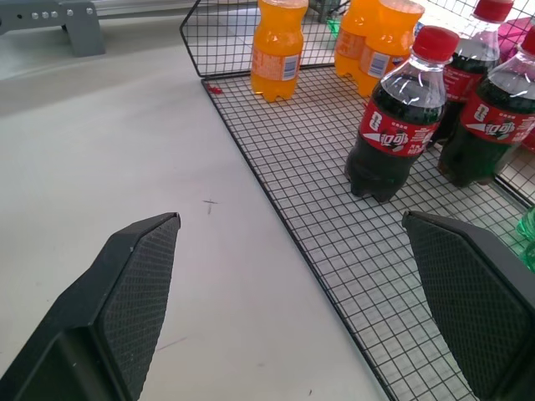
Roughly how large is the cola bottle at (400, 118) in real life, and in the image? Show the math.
Real size ≈ 15.4 cm
Edges: (366, 194), (442, 28)
Apparent size = √((442 − 366)² + (194 − 28)²) = 183 px
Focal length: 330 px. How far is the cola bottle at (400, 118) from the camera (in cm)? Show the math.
Depth = focal length × real size ÷ apparent size = 330 × 15.4 ÷ 183 = 27.8 cm
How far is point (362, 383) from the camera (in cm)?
22.0
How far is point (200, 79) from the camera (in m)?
0.462
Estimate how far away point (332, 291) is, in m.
0.264
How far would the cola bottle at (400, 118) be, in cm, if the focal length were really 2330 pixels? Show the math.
Depth = focal length × real size ÷ apparent size = 2330 × 15.4 ÷ 183 = 196.1 cm
